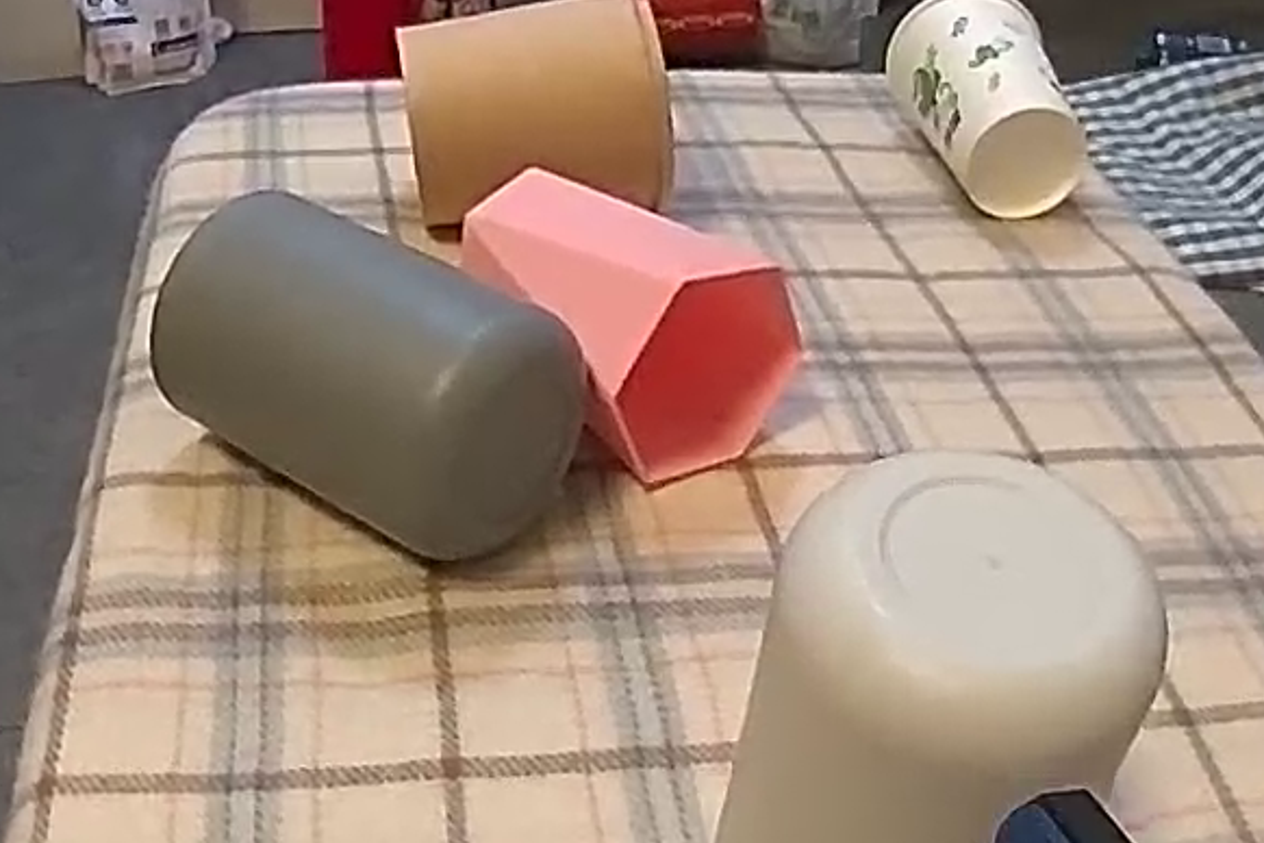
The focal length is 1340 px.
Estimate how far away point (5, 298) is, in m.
1.43
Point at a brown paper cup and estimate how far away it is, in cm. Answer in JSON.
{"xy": [554, 83], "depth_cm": 43.9}
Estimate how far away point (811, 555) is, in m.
0.21
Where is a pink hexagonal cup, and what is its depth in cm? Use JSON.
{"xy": [687, 329], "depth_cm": 34.7}
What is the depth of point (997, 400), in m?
0.40
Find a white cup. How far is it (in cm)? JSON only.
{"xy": [965, 64], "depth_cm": 48.6}
